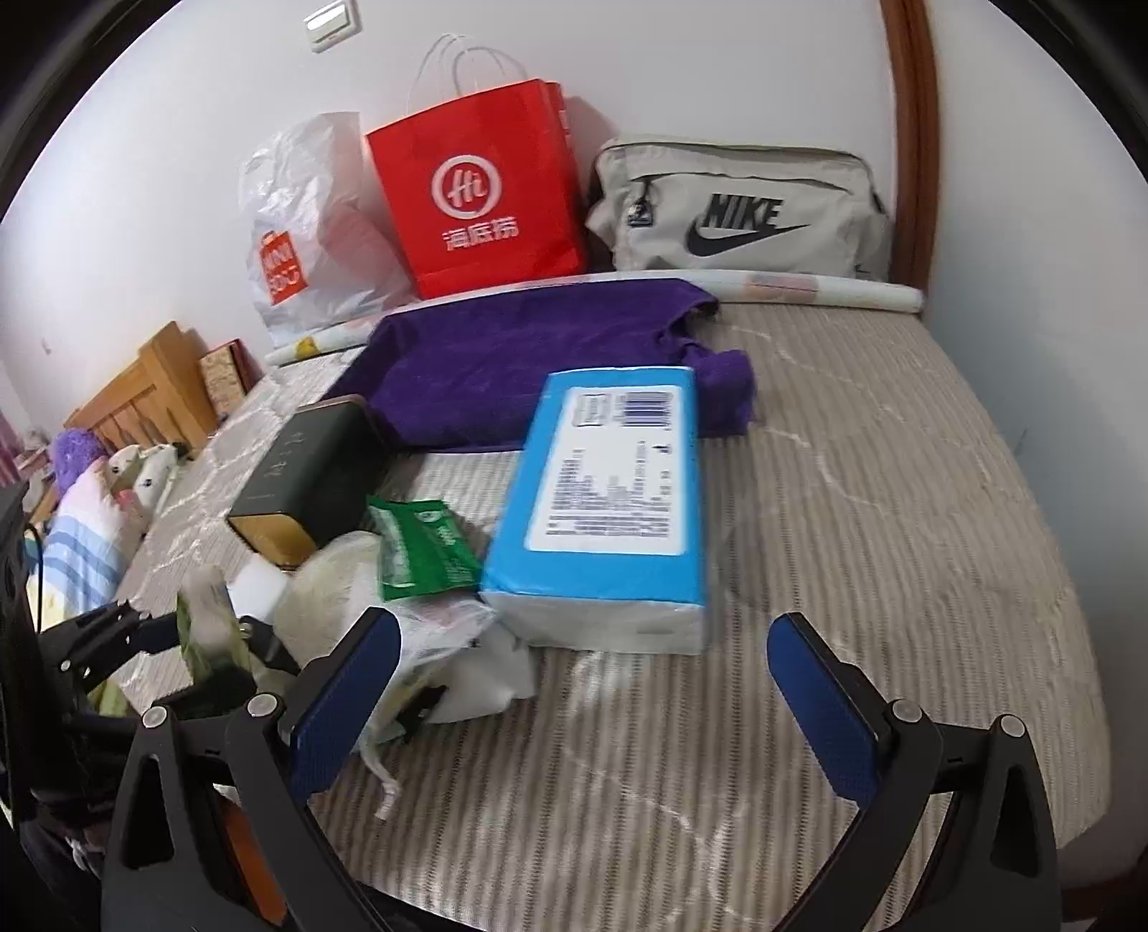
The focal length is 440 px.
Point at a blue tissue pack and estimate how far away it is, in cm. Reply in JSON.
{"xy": [595, 561], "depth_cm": 17.2}
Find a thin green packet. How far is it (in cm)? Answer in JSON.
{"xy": [424, 555], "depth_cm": 21.3}
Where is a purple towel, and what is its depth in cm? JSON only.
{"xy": [448, 376], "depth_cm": 39.9}
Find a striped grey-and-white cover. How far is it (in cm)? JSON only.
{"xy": [655, 791], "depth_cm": 15.7}
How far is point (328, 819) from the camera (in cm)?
15.2
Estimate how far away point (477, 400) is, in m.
0.305
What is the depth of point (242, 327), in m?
0.695
